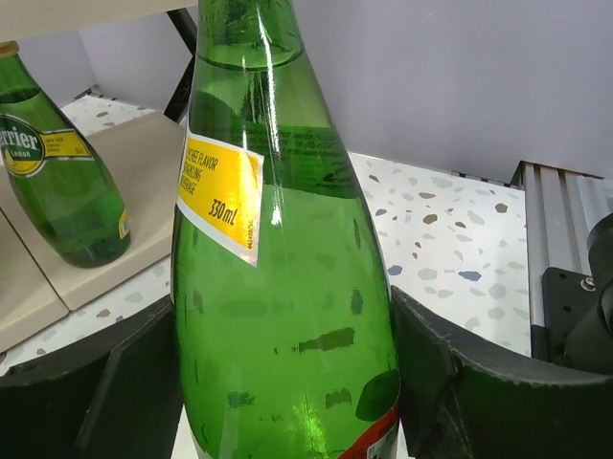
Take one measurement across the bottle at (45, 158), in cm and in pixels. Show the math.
True span ≈ 5.8 cm
Endpoints: (11, 181), (81, 135)
Apparent span = √((81 - 11)² + (181 - 135)²) = 84 px
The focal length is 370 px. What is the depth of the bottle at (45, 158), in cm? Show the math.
Depth = focal length × true span / apparent span = 370 × 5.8 / 84 = 25.5 cm
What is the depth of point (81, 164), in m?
0.279
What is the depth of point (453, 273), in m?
0.369
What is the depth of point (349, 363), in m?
0.091
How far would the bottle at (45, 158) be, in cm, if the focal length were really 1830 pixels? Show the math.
Depth = focal length × true span / apparent span = 1830 × 5.8 / 84 = 126.4 cm
